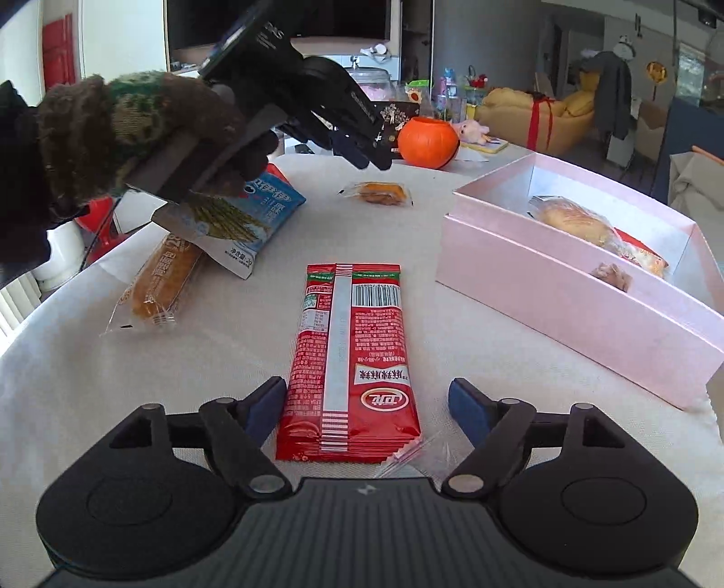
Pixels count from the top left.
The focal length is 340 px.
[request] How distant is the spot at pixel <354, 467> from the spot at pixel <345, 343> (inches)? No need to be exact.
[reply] 3 inches
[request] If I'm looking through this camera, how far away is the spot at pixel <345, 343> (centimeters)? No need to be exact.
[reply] 18 centimeters
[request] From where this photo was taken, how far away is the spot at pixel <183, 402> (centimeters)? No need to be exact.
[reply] 15 centimeters
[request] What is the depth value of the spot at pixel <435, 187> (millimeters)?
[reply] 380 millimeters
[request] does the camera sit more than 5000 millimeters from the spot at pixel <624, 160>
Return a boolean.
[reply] False
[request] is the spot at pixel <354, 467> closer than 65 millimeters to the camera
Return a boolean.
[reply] False
